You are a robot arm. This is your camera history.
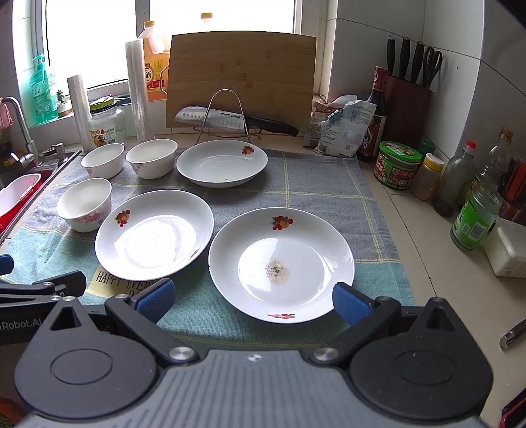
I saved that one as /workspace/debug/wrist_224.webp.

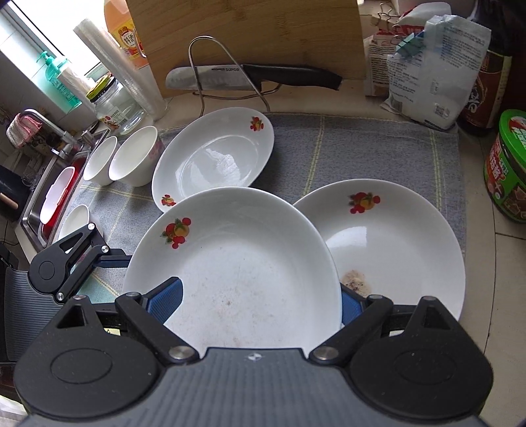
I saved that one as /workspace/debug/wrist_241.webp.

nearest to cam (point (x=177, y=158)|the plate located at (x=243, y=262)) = The plate located at (x=243, y=262)
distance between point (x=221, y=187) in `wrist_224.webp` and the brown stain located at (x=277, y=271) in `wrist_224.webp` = 19.2 centimeters
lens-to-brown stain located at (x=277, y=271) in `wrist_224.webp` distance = 31.0 centimeters
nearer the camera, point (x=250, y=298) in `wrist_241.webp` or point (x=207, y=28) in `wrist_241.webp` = Point (x=250, y=298) in `wrist_241.webp`
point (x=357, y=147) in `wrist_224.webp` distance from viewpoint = 52.0 centimeters
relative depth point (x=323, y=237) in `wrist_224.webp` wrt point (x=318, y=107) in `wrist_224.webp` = -21.9 centimeters
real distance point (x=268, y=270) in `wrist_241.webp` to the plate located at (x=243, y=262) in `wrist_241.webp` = 1.8 centimeters
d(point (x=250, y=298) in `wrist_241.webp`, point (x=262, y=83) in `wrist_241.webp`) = 28.6 centimeters
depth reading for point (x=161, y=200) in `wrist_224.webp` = 38.5 centimeters
